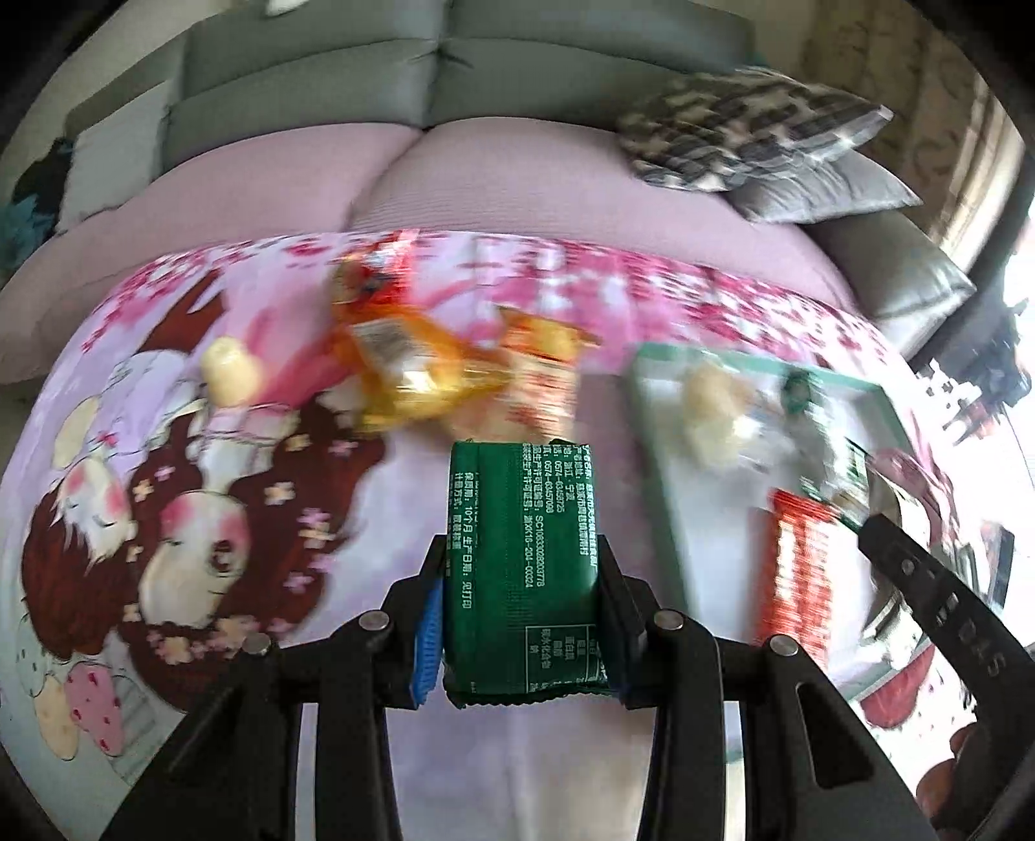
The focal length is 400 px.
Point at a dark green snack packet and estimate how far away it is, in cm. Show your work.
Position in the image: (522, 512)
Endpoints: (446, 574), (596, 567)
Apparent size = sqrt((596 - 446)^2 + (574 - 567)^2) = 150 px
True size ≈ 3.8 cm
Depth = focal length * true size / apparent size = 400 * 3.8 / 150 = 10.1 cm
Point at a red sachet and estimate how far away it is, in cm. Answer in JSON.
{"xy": [795, 582], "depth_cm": 17.2}
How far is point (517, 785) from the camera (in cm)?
12.4
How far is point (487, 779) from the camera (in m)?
0.125
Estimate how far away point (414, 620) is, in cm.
7.8
